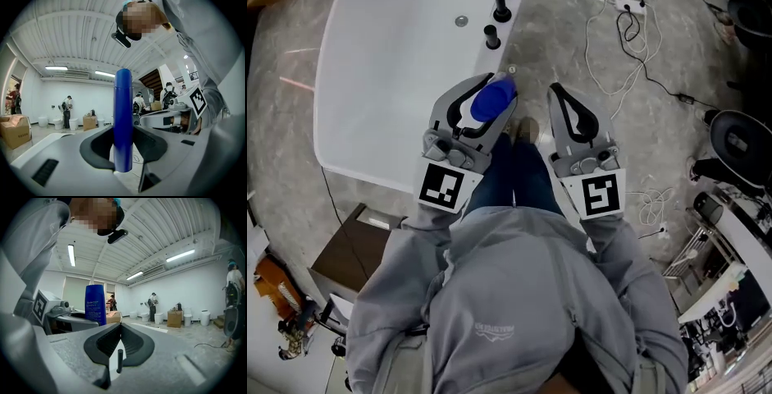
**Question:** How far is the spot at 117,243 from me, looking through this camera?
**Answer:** I'd estimate 1.49 metres.

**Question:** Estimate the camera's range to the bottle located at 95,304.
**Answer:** Roughly 0.14 metres from the viewpoint.

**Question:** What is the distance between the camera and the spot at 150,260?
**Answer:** Its depth is about 1.94 metres.

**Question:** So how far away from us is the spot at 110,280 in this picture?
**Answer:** 4.14 metres or so.

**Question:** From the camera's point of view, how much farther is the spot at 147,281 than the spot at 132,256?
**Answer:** The spot at 147,281 sits 1.58 metres further back.

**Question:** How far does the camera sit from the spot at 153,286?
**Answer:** It's about 3.29 metres away.

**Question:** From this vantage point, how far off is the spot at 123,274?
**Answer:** It's 3.46 metres away.

